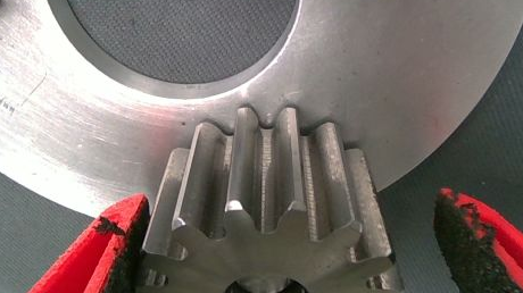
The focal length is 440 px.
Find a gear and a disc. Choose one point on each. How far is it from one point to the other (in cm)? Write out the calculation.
Gear: at (268, 258), depth ~ 7.6 cm
Disc: at (398, 25), depth ~ 8.6 cm
Difference across the image ~ 4.9 cm
Depth difference = 8.6 - 7.6 = 1.0 cm
Distance = sqrt(difference across the image**2 + depth difference**2) = sqrt(4.9**2 + 1.0**2) = 5.0 cm
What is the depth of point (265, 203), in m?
0.077
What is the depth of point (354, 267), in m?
0.076
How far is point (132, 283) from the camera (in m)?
0.081
